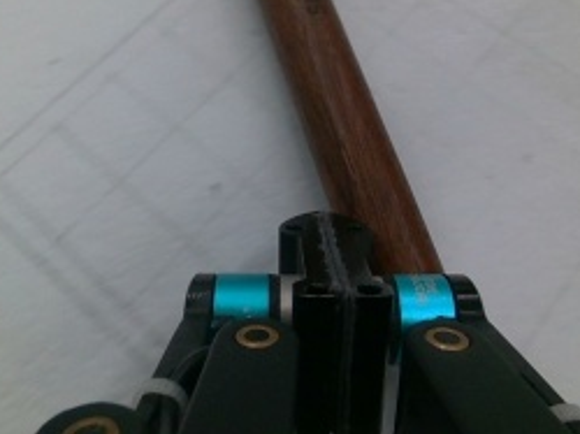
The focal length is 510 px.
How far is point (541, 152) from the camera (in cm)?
12.3
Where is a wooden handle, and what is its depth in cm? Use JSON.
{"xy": [363, 177], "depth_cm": 9.3}
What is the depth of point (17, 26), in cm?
14.0
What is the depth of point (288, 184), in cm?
12.1
